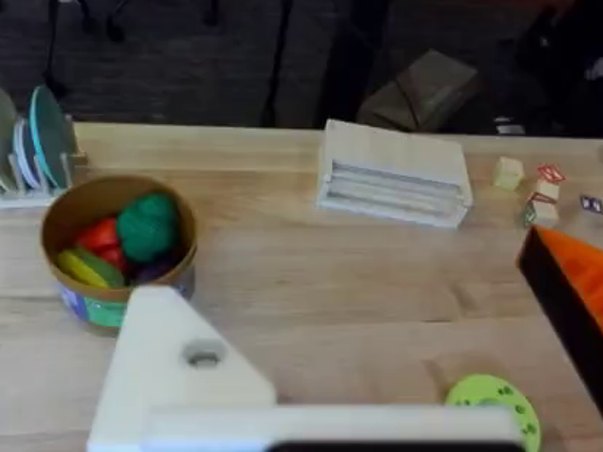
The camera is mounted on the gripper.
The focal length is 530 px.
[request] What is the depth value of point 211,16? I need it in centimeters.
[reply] 257.0 cm.
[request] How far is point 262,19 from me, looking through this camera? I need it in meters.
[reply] 2.685 m.
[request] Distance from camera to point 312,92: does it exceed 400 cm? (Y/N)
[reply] N.
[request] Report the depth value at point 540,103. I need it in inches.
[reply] 102.9 in.
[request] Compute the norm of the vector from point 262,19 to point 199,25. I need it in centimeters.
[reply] 33.4 cm.
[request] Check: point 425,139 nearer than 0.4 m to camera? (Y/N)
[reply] N.
